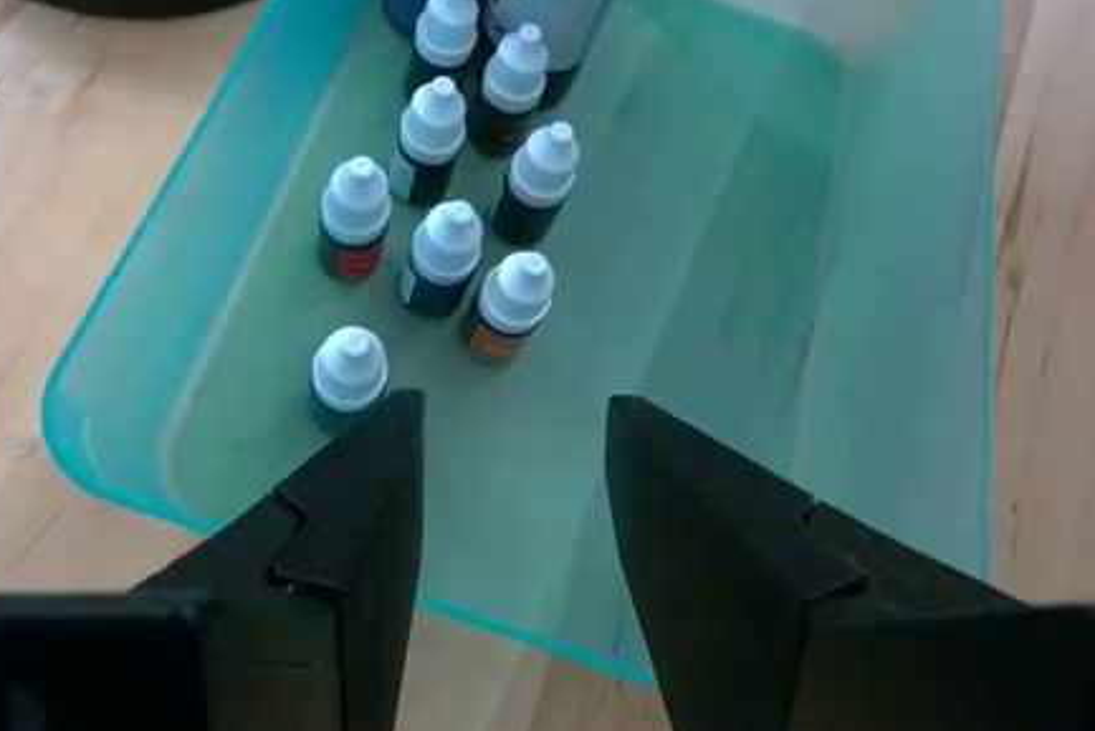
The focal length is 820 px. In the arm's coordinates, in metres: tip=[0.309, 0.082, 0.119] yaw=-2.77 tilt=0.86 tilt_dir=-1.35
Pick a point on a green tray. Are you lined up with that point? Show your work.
Green tray: pixel (830, 160)
Going straight down, the gripper lands at: (422, 581)
Gap right in the image ≈ 0.141 m
Gap up in the image ≈ 0.141 m
Image right, in the arm's axes = (cos(yaw), sin(yaw)) = (cos(-2.77), sin(-2.77)) = (-0.932, -0.363)
Image up, in the arm's axes = (-sin(yaw), cos(yaw)) = (0.363, -0.932)
Move = gap right × image right + gap up × image up = 0.141 × (-0.932, -0.363) + 0.141 × (0.363, -0.932) = (-0.080, -0.183) m
Target = tip + move = (0.309, 0.082) + (-0.080, -0.183) = (0.229, -0.101) m
Length of the move = √((-0.080)² + (-0.183)²) = 0.200 m
Lined up (within 0.02 m)? 0.200 ≥ 0.02, so no
